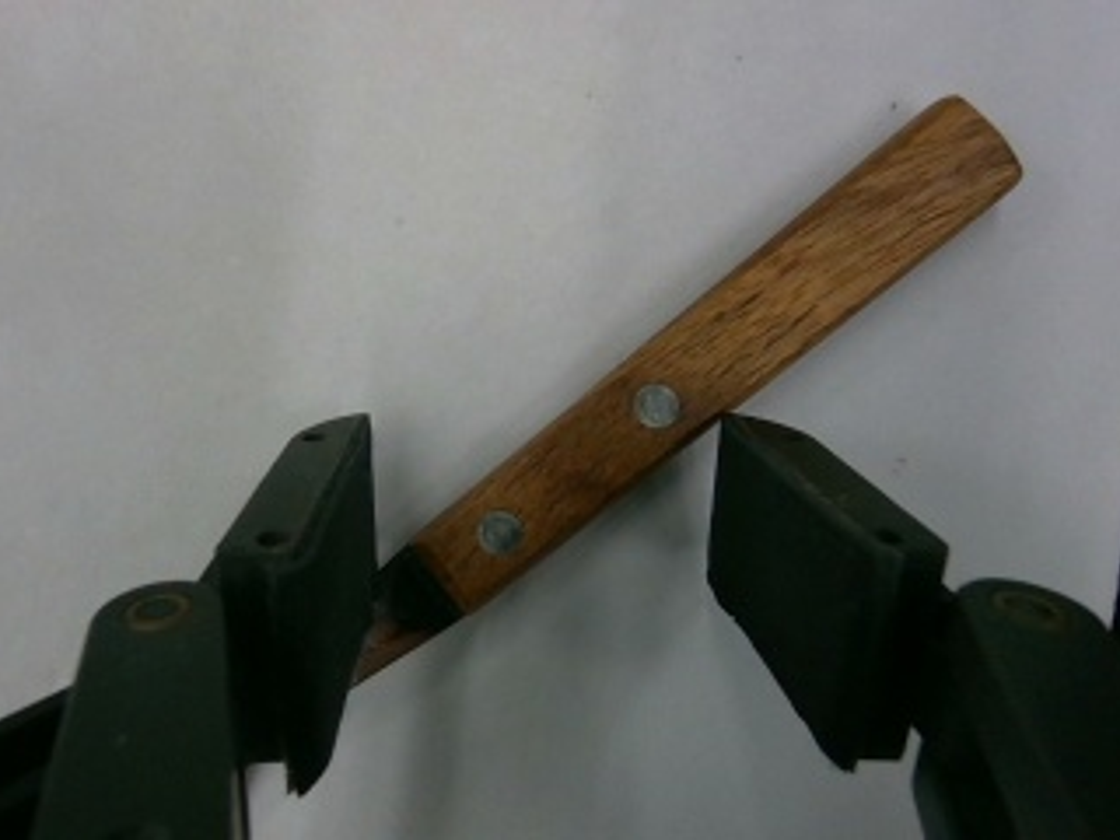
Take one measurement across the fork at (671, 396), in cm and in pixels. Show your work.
Physical size ≈ 1.4 cm
Edges: (633, 350), (700, 431)
Apparent size = sqrt((700 - 633)^2 + (431 - 350)^2) = 105 px
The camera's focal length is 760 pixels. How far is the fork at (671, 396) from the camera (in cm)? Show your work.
Distance from the camera = focal length * physical size / apparent size = 760 * 1.4 / 105 = 10.1 cm
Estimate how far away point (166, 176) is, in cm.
11.3
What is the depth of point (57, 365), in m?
0.11
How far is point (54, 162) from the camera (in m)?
0.11
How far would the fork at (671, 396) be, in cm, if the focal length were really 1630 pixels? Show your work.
Distance from the camera = focal length * physical size / apparent size = 1630 * 1.4 / 105 = 21.7 cm
